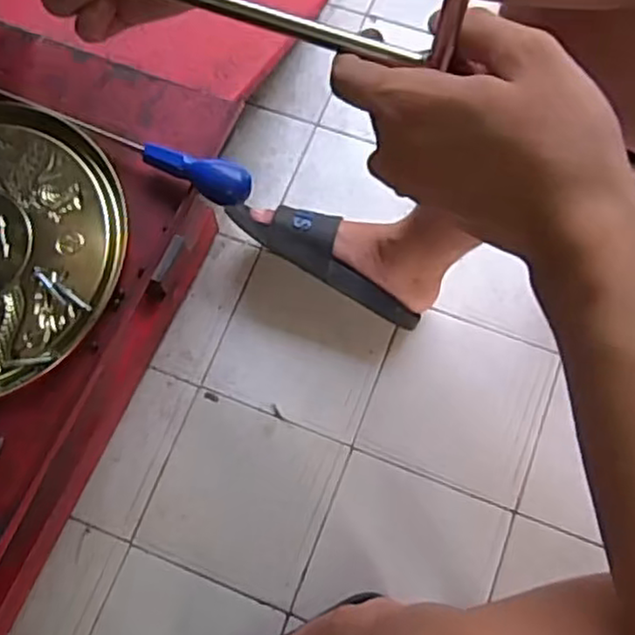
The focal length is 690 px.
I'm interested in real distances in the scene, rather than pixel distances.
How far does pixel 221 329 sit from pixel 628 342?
663mm

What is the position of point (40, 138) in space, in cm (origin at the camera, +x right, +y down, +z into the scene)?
(-23.9, -15.4, 58.3)

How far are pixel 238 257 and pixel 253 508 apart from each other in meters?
0.320

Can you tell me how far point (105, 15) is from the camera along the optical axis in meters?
0.354

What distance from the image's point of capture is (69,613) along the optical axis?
30.01 inches

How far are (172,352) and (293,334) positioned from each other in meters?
0.155

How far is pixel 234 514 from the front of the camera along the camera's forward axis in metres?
0.805

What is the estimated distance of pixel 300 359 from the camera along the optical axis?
33.97 inches

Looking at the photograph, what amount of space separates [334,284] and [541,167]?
1.805 ft

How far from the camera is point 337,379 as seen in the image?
856 mm

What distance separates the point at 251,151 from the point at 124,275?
46.3cm

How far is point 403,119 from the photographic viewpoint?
0.924ft

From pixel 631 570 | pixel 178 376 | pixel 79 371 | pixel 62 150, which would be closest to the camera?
pixel 631 570

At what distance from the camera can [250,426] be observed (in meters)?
0.837

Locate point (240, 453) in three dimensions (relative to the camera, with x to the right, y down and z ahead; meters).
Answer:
(-0.094, 0.165, 0.829)

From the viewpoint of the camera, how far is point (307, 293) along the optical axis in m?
0.898

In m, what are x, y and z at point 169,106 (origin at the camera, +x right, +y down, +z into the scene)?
(-0.130, -0.183, 0.597)

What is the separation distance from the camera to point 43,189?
566mm

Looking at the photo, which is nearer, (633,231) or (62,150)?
(633,231)

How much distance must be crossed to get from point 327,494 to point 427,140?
0.596 metres

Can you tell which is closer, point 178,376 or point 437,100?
point 437,100

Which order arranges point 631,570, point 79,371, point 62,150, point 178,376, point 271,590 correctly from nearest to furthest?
1. point 631,570
2. point 79,371
3. point 62,150
4. point 271,590
5. point 178,376

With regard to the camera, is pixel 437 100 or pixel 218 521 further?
pixel 218 521
